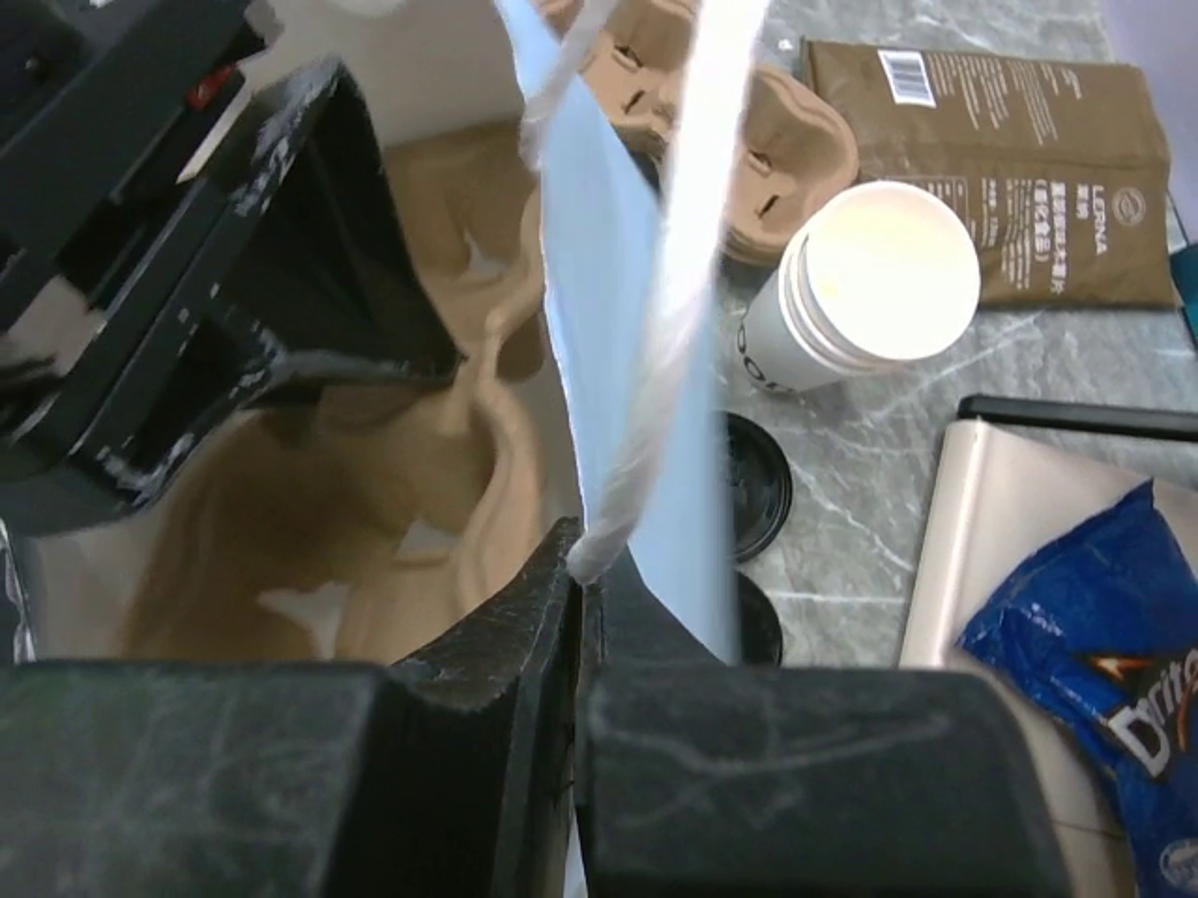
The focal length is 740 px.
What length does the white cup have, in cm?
11.6 centimetres
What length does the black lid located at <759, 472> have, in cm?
7.5 centimetres
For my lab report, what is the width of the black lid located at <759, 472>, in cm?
3.7 centimetres
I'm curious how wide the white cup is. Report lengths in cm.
8.2 centimetres
